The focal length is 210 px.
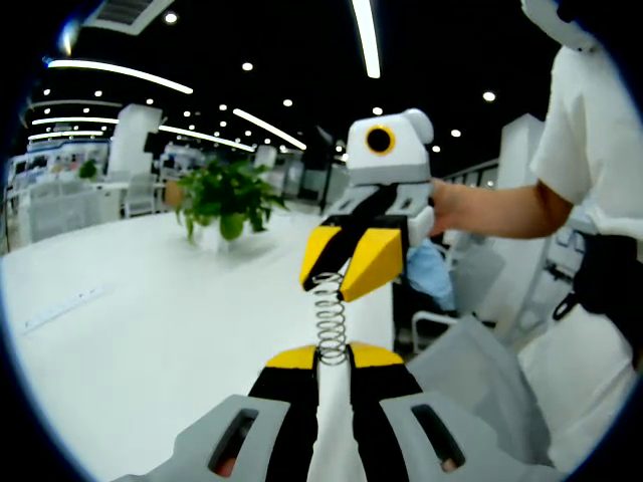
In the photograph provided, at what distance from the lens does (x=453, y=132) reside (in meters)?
3.409

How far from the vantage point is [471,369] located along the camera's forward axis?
189 mm

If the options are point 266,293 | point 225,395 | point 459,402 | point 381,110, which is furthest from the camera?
point 381,110

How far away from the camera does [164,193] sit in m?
3.223

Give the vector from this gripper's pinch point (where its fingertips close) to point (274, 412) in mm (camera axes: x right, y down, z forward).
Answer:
(-21, -5, -64)

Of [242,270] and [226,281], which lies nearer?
[226,281]

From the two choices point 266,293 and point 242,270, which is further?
point 242,270

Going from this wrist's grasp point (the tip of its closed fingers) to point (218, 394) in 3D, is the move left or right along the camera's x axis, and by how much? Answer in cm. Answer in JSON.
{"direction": "left", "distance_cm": 14.5}

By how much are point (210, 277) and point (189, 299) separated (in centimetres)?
11.4

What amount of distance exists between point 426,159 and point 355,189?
0.241 feet

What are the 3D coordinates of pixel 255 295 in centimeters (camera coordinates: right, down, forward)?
(-16.5, 11.3, 45.5)

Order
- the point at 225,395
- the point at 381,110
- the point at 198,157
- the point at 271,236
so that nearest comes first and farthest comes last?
the point at 225,395 < the point at 271,236 < the point at 381,110 < the point at 198,157

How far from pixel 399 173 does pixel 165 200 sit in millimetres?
4626

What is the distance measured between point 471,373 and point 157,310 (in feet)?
1.693

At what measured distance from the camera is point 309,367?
8.1 centimetres

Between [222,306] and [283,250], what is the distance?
42.5 cm

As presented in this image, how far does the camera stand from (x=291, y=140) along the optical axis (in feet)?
17.574

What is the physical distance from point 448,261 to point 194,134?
6.433 meters

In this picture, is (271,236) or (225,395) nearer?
(225,395)

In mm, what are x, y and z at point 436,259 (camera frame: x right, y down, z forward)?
(595, 76, 1070)

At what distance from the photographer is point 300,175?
5.451m

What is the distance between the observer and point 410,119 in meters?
0.162

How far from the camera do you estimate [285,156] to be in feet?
17.605

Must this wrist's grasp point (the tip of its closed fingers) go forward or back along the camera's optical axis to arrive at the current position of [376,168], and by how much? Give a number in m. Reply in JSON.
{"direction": "forward", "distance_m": 0.066}

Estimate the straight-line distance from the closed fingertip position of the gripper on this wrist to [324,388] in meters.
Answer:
0.202

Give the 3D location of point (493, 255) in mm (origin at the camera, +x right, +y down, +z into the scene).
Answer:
(928, 55, 936)

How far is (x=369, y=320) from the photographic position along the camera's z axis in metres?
0.453
